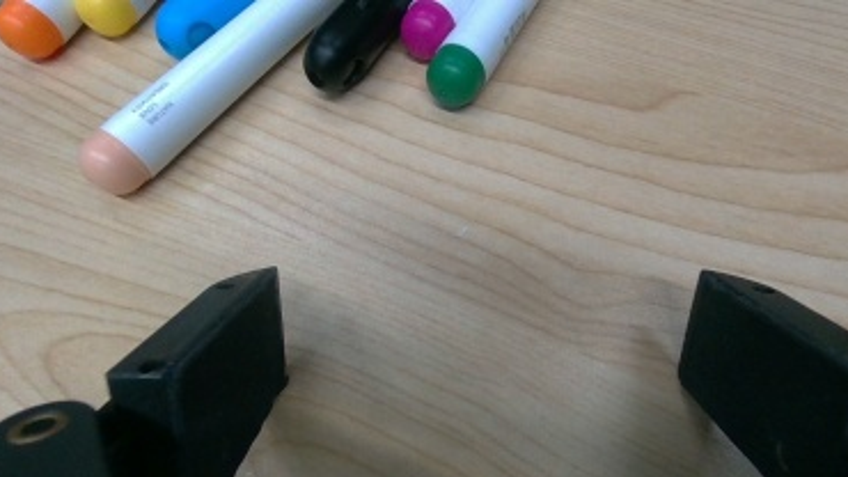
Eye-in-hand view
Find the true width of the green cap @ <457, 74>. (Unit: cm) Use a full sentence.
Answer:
The green cap @ <457, 74> measures 1.5 centimeters across.
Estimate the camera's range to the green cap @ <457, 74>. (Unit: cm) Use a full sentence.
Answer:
From the lens, the green cap @ <457, 74> is about 12.6 centimeters away.
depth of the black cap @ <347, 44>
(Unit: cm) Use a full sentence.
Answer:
In this image, the depth of the black cap @ <347, 44> is roughly 12.8 centimeters.
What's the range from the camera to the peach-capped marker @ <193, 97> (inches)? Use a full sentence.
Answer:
From where the picture was taken, the peach-capped marker @ <193, 97> is about 4.8 inches away.
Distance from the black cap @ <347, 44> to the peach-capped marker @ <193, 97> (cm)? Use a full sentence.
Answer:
A straight line from the peach-capped marker @ <193, 97> to the black cap @ <347, 44> would be 4.1 centimeters long.
